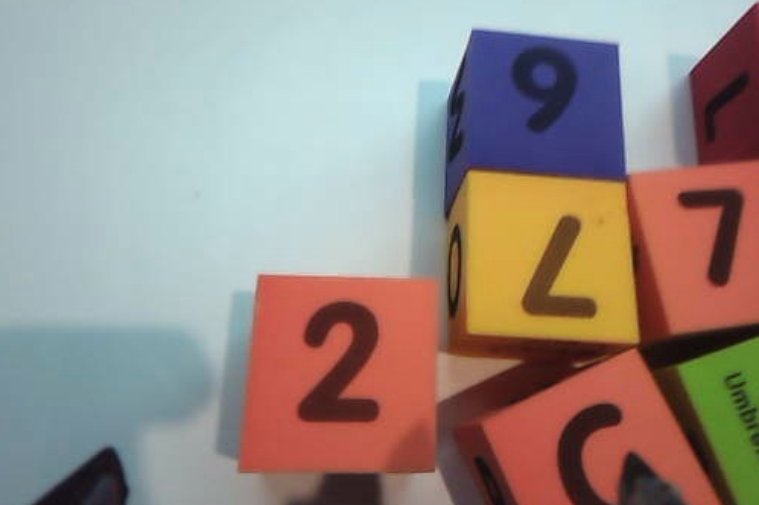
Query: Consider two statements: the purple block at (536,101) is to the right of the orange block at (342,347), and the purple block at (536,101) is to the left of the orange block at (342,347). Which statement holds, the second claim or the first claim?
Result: the first claim
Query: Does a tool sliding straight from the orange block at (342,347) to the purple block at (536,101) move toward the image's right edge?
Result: yes
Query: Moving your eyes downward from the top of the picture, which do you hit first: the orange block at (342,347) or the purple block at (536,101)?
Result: the purple block
